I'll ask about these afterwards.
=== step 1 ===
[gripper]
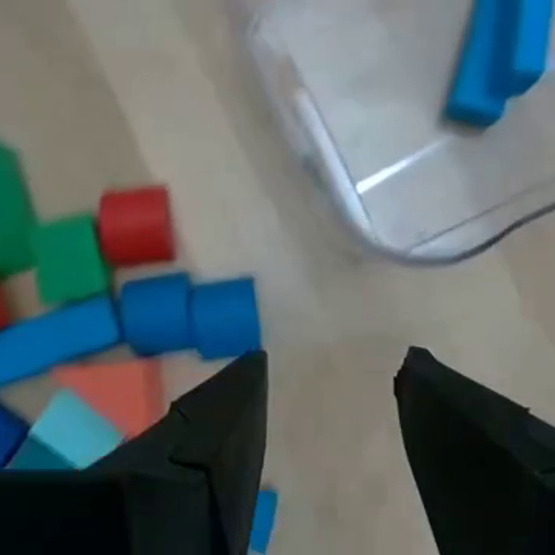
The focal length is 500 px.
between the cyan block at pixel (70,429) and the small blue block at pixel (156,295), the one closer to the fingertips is the small blue block.
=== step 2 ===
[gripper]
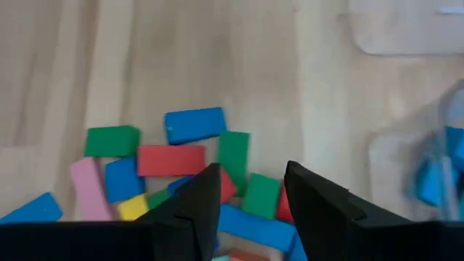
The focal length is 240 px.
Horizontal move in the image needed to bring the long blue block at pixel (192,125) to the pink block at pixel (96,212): left.
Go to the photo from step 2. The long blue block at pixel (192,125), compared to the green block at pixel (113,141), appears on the right side in the image.
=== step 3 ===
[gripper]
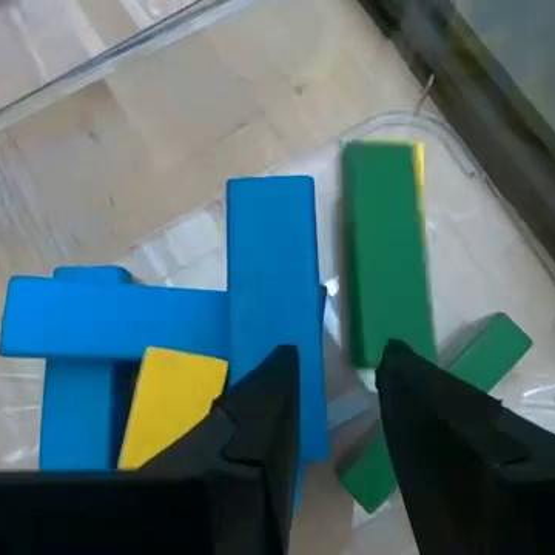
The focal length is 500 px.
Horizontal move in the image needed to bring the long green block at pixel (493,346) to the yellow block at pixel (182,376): left.
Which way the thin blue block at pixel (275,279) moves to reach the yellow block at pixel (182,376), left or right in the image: left.
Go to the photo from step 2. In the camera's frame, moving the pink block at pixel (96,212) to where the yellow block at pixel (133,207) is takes 3.7 centimeters to the right, 0.6 centimeters up and 0.1 centimeters back.
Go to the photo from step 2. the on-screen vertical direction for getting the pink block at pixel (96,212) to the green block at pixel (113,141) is up
